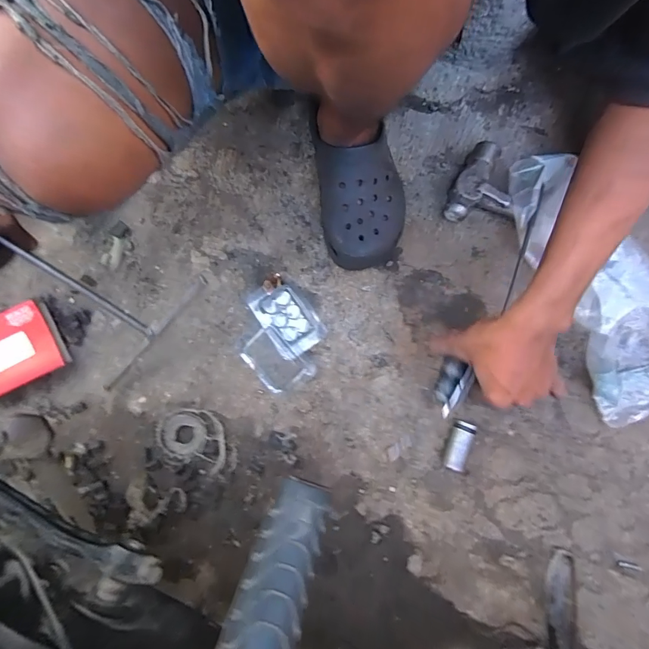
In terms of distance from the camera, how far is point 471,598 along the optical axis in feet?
1.614

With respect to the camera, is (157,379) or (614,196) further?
(157,379)

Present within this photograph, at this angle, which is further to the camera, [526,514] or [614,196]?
[526,514]

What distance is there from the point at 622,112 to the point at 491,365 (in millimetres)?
233

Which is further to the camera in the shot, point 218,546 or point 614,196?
point 218,546

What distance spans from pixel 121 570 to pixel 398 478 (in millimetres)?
332

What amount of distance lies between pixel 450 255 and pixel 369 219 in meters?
0.132

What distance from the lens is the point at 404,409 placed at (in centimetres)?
52.1

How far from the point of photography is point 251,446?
0.520m

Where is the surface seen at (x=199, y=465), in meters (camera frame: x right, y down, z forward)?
(-0.159, 0.174, 0.518)

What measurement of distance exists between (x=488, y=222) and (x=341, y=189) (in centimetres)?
22.2

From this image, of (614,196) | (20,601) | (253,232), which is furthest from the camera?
(253,232)

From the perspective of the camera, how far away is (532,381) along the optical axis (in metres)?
0.377

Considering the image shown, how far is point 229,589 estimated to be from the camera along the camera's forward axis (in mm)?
497

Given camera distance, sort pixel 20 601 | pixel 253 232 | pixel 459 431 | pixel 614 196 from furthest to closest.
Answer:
pixel 253 232
pixel 459 431
pixel 614 196
pixel 20 601

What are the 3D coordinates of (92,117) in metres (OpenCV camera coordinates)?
(-0.132, -0.119, 0.210)

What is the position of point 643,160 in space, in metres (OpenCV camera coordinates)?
(0.241, -0.126, 0.287)

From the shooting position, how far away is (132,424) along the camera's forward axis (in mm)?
519

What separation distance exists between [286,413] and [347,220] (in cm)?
26.4

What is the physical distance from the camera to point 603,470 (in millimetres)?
514

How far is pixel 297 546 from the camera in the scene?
0.191 m

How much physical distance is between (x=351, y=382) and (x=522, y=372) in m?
0.214

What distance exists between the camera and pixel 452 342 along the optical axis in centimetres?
41.2
